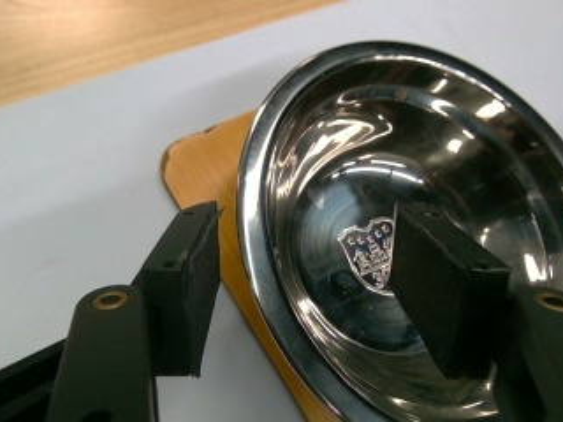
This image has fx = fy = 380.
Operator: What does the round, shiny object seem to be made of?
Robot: Shiny metal, perhaps stainless steel
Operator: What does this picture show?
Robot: A black two-fingered gripper is positioned over the rim of a shiny metal bowl with a shield-shaped emblem in its center, which rests on a flat wood-colored piece on a pale surface.
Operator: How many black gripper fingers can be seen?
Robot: There are two black gripper fingers in view.
Operator: Work out how far the spot at pixel (199, 167) is from the camera's viewpoint. [cm] Answer in a sentence.
Robot: The spot at pixel (199, 167) lies at roughly 15.1 cm from the camera.
